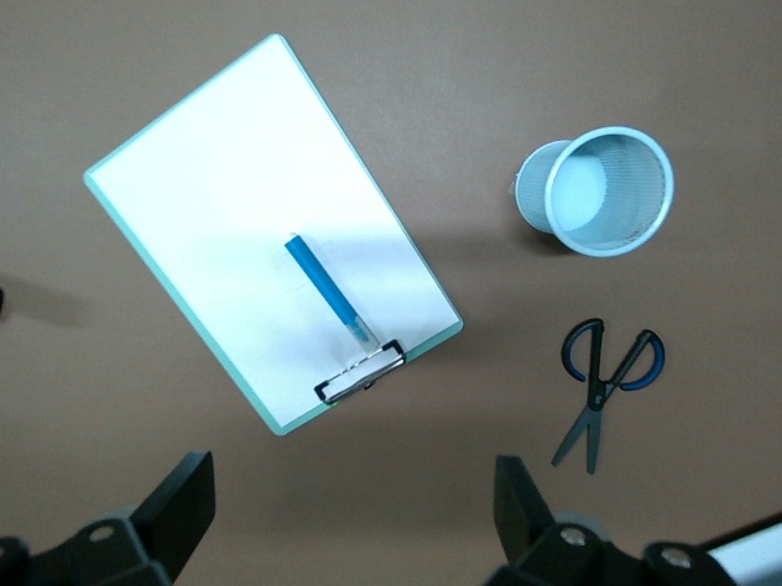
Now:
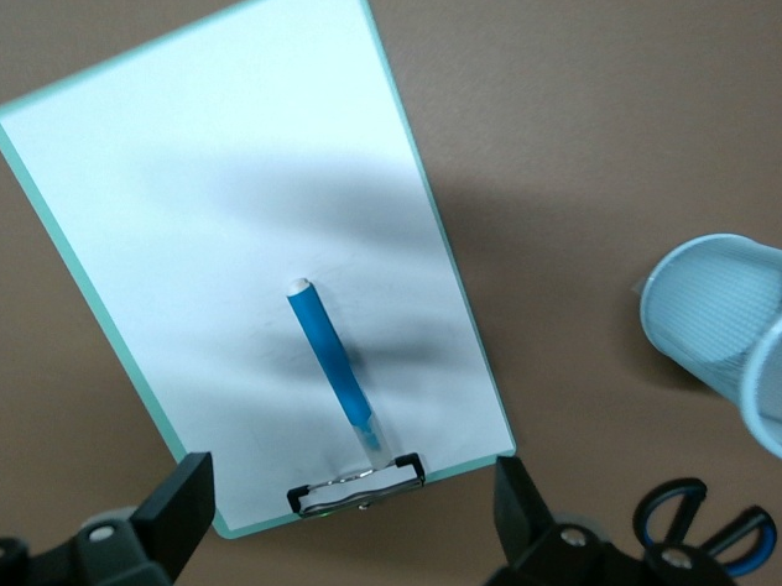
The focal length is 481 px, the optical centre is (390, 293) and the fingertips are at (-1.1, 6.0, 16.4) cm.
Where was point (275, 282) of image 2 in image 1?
[276, 240]
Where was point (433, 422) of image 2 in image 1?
[400, 313]
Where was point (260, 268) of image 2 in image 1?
[264, 233]
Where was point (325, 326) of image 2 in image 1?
[313, 262]
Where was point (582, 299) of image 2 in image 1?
[477, 206]
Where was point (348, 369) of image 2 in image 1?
[334, 287]
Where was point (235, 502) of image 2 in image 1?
[280, 404]
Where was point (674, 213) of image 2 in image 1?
[519, 136]
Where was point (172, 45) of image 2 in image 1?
[183, 107]
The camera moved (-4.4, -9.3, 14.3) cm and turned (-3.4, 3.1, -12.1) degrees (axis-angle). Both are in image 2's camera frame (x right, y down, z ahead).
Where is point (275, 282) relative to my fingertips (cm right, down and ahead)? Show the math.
In image 1: (276, 240)
Lens distortion: small
With the camera's turn undone = (276, 240) rotated by (3.4, -3.1, 12.1) degrees = (264, 184)
Shift in y = 184 - 282 = -98 px
Pixels from centre = 184 - 293 = -109 px
Depth = (focal length * move down - pixels from centre * move ahead) / shift = (481 * (-9.3) - (-109) * 14.3) / (-98) = (-4473.3 - (-1558.7)) / (-98) = -2914.6 / (-98) = 29.7 cm
Right of the camera = (x - centre x) * depth / focal length = (275 - 390) * 29.7 / 481 = -7.1 cm
Down from the camera = (y - centre y) * depth / focal length = (282 - 293) * 29.7 / 481 = -0.7 cm
From the fingertips = (right, down, depth) - fingertips = (-7.1, -0.7, 29.7) - (-1.1, 6.0, 16.4) = (-6.0, -6.7, 13.3) cm
Between the fingers? no
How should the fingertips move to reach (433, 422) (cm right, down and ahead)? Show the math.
In image 1: (400, 313)
Lens distortion: small
With the camera's turn undone = (400, 313) rotated by (3.4, -3.1, 12.1) degrees = (373, 284)
Shift in y = 284 - 422 = -138 px
Pixels from centre = 284 - 293 = -9 px
Depth = (focal length * move down - pixels from centre * move ahead) / shift = (481 * (-9.3) - (-9) * 14.3) / (-138) = (-4473.3 - (-128.7)) / (-138) = -4344.6 / (-138) = 31.5 cm
Right of the camera = (x - centre x) * depth / focal length = (433 - 390) * 31.5 / 481 = 2.8 cm
Down from the camera = (y - centre y) * depth / focal length = (422 - 293) * 31.5 / 481 = 8.4 cm
From the fingertips = (right, down, depth) - fingertips = (2.8, 8.4, 31.5) - (-1.1, 6.0, 16.4) = (3.9, 2.4, 15.1) cm
Between the fingers? no
